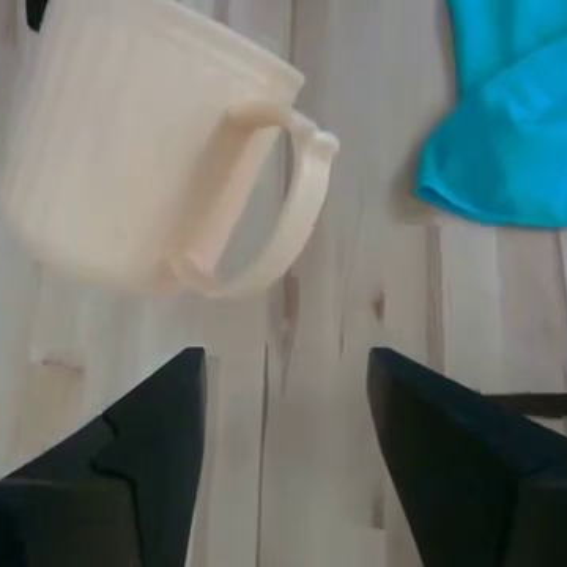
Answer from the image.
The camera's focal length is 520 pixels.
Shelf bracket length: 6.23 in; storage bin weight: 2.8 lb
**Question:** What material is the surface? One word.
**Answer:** Wood

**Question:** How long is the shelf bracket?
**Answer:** 6.23 in

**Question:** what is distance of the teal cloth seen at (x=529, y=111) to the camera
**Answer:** 397 mm

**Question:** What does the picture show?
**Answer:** A pale cream mug and a bright blue cloth lie on a light wooden surface, with two dark gripper fingers in the foreground.

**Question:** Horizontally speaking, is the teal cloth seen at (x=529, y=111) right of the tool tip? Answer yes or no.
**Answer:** yes

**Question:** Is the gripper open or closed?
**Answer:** It's open.

